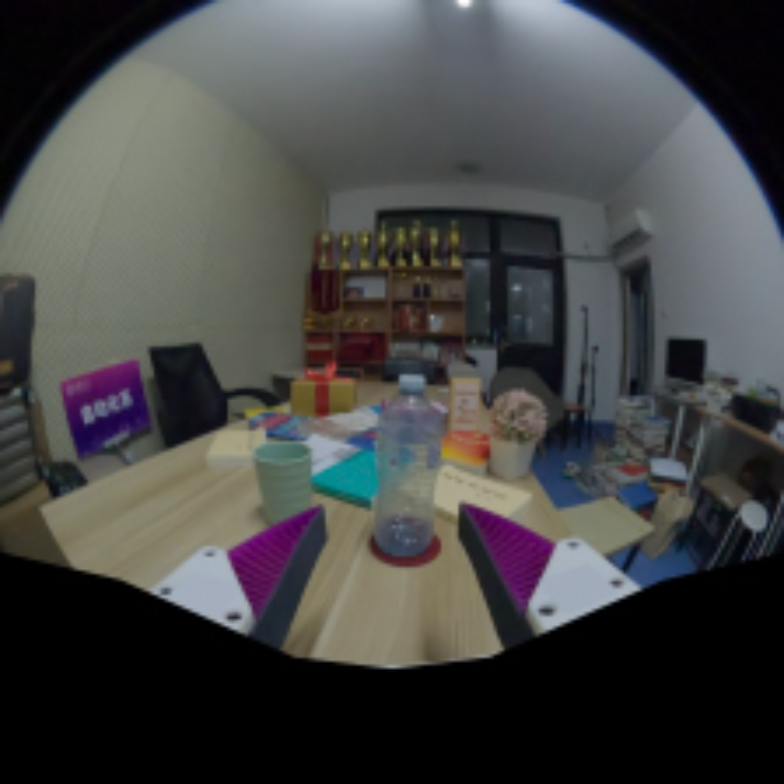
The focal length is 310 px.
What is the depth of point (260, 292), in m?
2.582
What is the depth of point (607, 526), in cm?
73.1
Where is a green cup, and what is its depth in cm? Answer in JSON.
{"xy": [281, 470], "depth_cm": 34.8}
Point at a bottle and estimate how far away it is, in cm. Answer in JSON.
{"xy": [411, 432], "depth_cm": 29.0}
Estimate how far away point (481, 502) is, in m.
0.445
